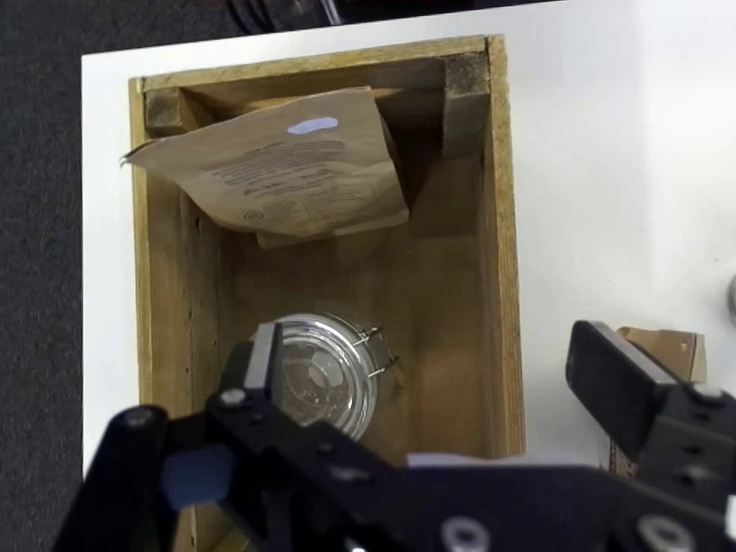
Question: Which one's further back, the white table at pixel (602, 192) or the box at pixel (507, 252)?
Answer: white table

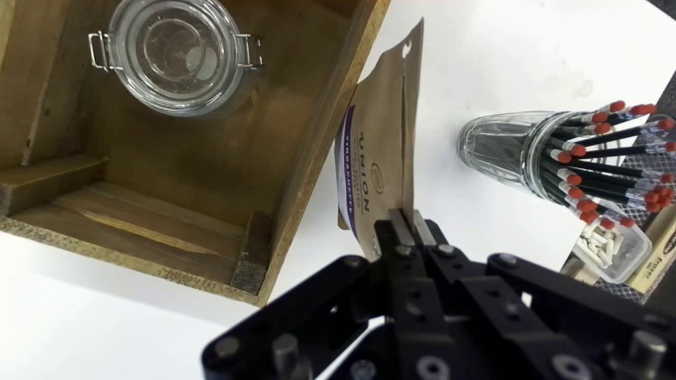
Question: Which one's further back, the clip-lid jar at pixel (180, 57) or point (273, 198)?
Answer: point (273, 198)

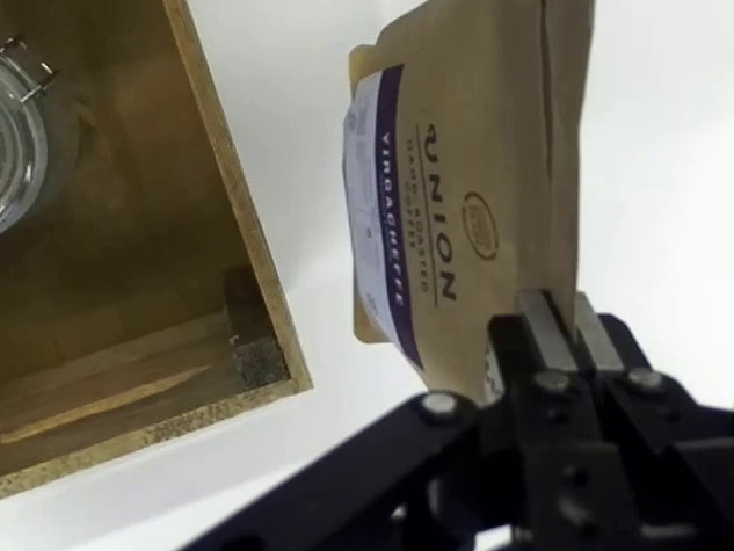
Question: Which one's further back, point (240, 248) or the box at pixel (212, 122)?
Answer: point (240, 248)

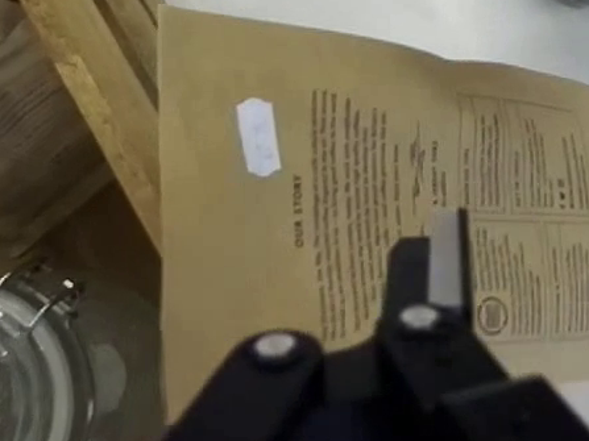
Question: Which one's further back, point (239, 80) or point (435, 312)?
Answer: point (239, 80)

